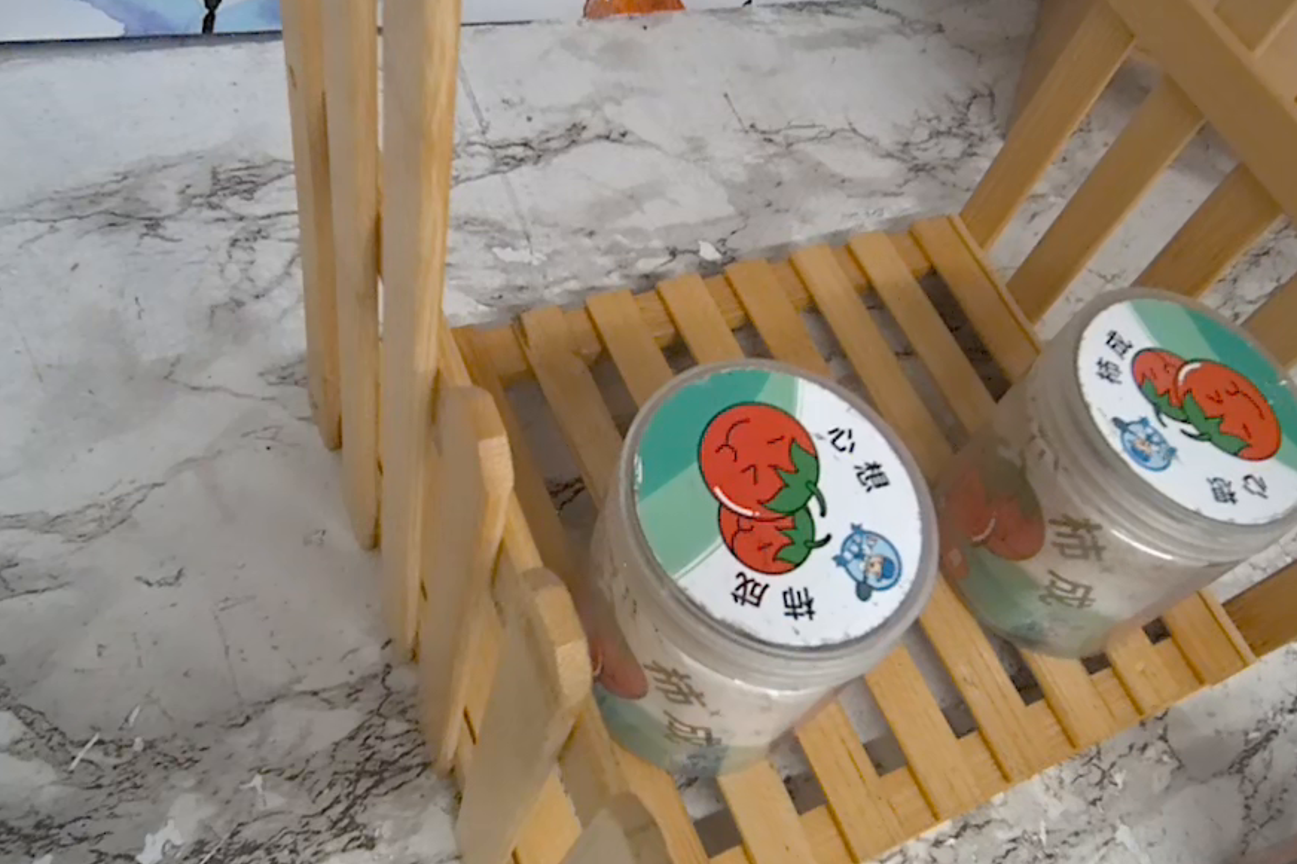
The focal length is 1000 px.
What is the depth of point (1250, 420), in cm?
29.3
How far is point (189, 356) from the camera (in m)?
0.357
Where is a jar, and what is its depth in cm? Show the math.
Position in the image: (1143, 467)
Edge pixels: (1039, 363), (1195, 591)
Size in the image = √((1195 - 1039)² + (591 - 363)²) = 276 px
True size ≈ 7.6 cm
Depth = focal length × true size / size in the image = 1000 × 7.6 / 276 = 27.5 cm
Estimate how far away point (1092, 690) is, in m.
0.345
